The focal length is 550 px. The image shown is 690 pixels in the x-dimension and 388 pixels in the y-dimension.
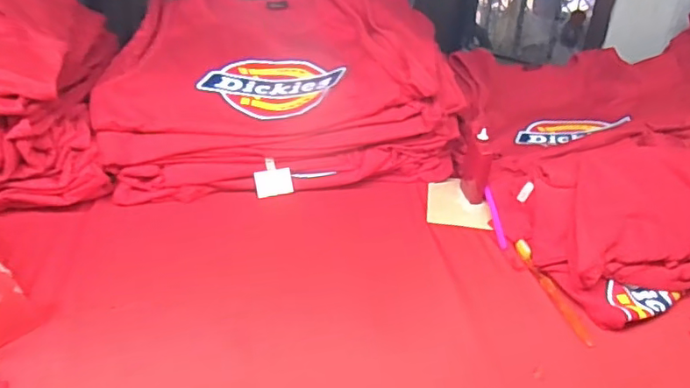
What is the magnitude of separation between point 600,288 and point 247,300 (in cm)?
45.1

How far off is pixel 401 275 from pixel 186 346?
0.28 meters

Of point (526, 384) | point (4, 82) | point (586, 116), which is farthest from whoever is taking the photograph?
point (586, 116)

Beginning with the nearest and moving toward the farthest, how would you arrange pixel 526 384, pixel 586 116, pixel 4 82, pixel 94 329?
pixel 526 384, pixel 94 329, pixel 4 82, pixel 586 116

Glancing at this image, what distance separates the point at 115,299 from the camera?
70.2 cm

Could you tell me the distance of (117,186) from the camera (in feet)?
2.73

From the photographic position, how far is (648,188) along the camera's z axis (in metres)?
0.74

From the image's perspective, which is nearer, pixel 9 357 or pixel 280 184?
pixel 9 357

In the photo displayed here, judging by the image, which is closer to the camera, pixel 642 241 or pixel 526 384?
pixel 526 384

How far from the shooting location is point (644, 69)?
1.03m

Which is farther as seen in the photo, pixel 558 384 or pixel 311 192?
pixel 311 192

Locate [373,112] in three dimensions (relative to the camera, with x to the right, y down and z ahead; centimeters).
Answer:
(4.4, -12.5, 83.6)

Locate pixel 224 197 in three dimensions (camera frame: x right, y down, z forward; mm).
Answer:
(-180, 5, 853)

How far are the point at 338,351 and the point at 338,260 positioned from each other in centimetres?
15.0

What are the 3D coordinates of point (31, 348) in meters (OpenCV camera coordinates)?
(-0.336, 0.166, 0.627)

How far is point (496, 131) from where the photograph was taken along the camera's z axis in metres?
1.00

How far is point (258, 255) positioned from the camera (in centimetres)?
78.2

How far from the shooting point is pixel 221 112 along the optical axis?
0.85 metres

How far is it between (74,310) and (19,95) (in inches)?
11.44

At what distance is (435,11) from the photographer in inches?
60.36

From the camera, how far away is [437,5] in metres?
1.52

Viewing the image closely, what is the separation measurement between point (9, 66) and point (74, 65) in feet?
0.38

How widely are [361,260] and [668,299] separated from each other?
1.347 feet
